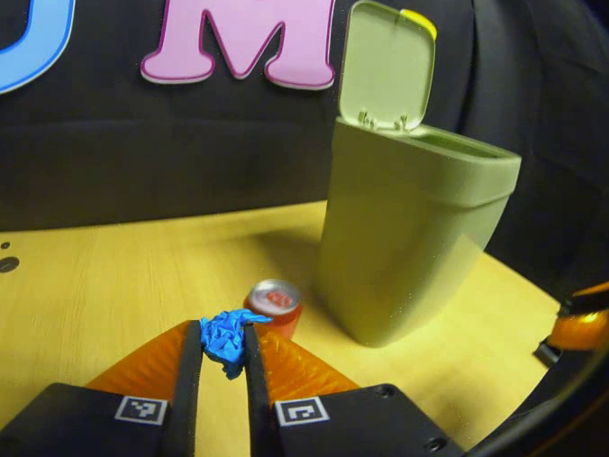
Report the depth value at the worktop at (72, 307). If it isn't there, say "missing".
30.4 cm
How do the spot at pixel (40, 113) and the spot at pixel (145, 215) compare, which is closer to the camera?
the spot at pixel (40, 113)
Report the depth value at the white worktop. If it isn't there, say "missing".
missing
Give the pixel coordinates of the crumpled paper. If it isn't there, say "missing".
(227, 339)
